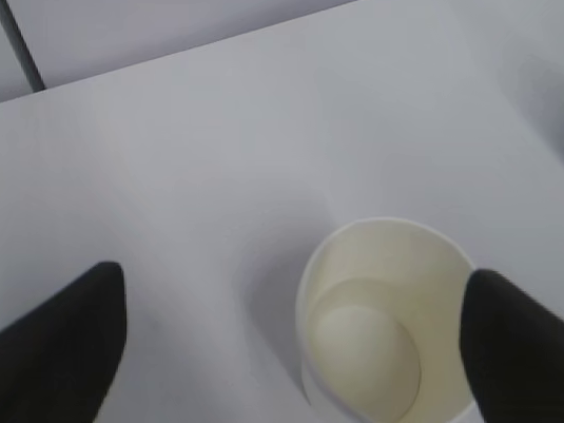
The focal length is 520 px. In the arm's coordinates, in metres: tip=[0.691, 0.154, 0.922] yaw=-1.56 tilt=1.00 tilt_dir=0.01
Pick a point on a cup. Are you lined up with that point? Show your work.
Cup: at (387, 340)
Going straight down, the gripper lands at: (293, 413)
Error right in the image: about 0.047 m
Error up in the image: about 0.034 m
Image right, in the arm's axes = (cos(yaw), sin(yaw)) = (cos(-1.56), sin(-1.56)) = (0.011, -1.000)
Image up, in the arm's axes = (-sin(yaw), cos(yaw)) = (1.000, 0.011)
Move = error right * image right + error up * image up = 0.047 * (0.011, -1.000) + 0.034 * (1.000, 0.011) = (0.035, -0.047) m
New position = tip + move = (0.691, 0.154) + (0.035, -0.047) = (0.726, 0.107) m
Distance to move = sqrt(0.035^2 + (-0.047)^2) = 0.059 m
Lined up (within 0.02 m)? 0.059 >= 0.02, so no
